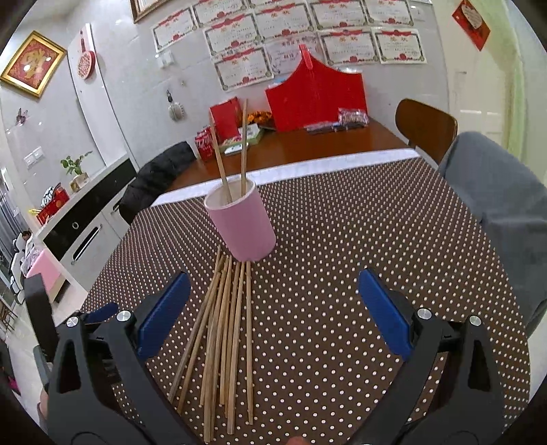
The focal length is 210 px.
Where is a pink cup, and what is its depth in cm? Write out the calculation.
Pixel: (242, 223)
Edges: (218, 231), (265, 211)
Size in the image = √((265 - 218)² + (231 - 211)²) = 51 px
Real size ≈ 7.4 cm
Depth = focal length · real size / size in the image = 210 · 7.4 / 51 = 30.5 cm
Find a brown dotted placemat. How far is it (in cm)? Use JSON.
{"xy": [323, 367], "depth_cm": 17.0}
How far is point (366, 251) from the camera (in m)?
0.27
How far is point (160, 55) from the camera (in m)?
0.81
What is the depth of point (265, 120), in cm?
90.6
